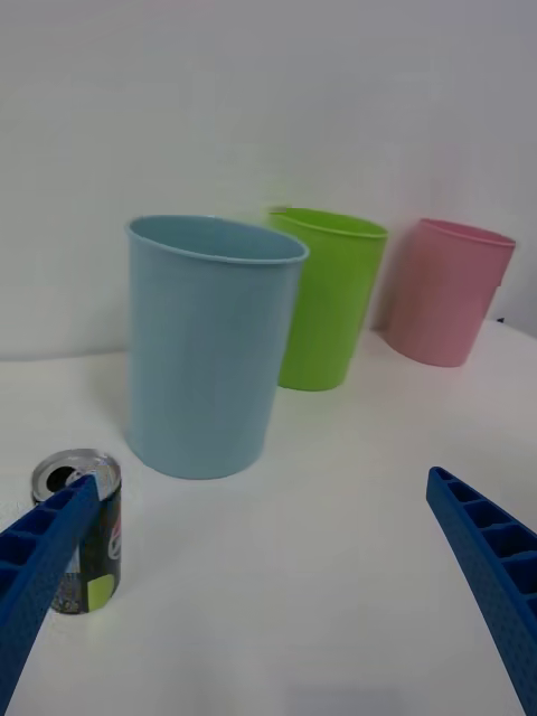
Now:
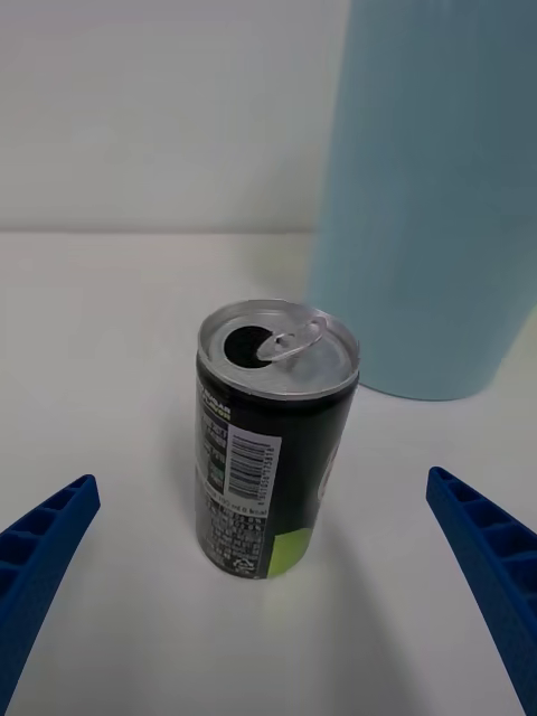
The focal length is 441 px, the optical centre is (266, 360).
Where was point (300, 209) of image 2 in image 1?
[129, 334]
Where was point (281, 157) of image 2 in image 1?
[109, 299]
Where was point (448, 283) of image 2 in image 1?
[202, 409]
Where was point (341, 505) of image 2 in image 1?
[142, 558]
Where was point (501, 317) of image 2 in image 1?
[241, 422]
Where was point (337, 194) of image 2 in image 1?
[132, 356]
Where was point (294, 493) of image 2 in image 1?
[93, 555]
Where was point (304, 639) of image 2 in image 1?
[110, 640]
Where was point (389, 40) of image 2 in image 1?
[143, 286]
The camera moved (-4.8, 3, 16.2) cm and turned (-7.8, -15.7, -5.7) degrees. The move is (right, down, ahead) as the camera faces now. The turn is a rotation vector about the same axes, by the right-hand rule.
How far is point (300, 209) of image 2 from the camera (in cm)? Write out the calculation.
In image 1: (129, 334)
Lens distortion: small
Corrected for the turn = (129, 334) rotated by (7.8, 15.7, 5.7) degrees = (259, 268)
Disparity in y = 268 - 209 = 59 px
Pixels from centre = 268 - 360 = -92 px
Depth = (focal length × move down - pixels from centre × move ahead) / disparity = (441 × 3 - (-92) × 16.2) / 59 = (1323 - (-1490.4)) / 59 = 2813.4 / 59 = 47.7 cm
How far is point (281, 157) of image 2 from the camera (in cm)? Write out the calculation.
In image 1: (109, 299)
Lens distortion: small
Corrected for the turn = (109, 299) rotated by (7.8, 15.7, 5.7) degrees = (243, 232)
Disparity in y = 232 - 157 = 75 px
Pixels from centre = 232 - 360 = -128 px
Depth = (focal length × move down - pixels from centre × move ahead) / disparity = (441 × 3 - (-128) × 16.2) / 75 = (1323 - (-2073.6)) / 75 = 3396.6 / 75 = 45.3 cm
